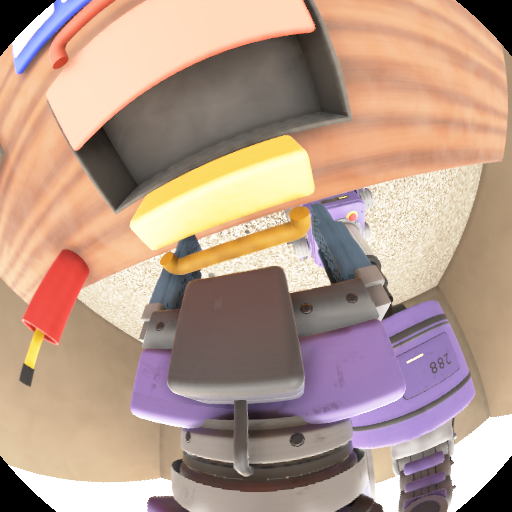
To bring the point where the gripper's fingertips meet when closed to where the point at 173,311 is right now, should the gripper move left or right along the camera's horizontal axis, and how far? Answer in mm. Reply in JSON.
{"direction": "left", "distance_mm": 34}

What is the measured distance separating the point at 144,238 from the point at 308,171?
93mm

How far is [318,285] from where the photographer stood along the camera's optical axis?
1613 millimetres

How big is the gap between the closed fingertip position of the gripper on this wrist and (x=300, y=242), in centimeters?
72.0

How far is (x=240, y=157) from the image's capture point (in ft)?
0.290

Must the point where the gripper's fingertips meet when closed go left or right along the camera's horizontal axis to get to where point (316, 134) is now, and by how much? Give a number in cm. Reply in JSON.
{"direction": "right", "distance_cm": 5.9}

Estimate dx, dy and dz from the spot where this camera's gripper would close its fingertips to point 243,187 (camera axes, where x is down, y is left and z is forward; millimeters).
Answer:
(-10, 4, -74)

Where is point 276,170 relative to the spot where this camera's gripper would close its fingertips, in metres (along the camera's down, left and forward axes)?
(-0.016, -0.011, -0.079)

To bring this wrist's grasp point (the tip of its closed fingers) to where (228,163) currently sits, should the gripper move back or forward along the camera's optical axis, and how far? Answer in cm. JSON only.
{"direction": "back", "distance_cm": 6.9}

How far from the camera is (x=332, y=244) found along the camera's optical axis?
10.5cm

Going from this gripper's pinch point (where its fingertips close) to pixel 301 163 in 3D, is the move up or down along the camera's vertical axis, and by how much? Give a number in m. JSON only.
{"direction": "up", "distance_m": 0.019}

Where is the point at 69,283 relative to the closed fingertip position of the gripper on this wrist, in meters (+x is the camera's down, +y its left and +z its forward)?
(0.062, 0.281, 0.042)

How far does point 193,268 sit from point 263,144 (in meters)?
0.077

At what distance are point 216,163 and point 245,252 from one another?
0.165 ft

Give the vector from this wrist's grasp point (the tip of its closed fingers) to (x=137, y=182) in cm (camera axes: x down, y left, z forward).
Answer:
(-5.6, 12.1, 1.0)

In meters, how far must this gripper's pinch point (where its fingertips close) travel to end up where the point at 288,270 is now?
1.318

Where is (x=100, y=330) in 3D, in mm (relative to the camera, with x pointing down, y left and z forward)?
(934, 1950, 1782)

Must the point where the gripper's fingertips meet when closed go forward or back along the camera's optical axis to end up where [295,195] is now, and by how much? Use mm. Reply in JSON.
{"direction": "back", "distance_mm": 68}

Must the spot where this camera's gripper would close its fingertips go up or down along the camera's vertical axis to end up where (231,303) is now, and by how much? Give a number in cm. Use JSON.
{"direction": "down", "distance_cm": 3.3}

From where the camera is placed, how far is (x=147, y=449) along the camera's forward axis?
142.5 cm
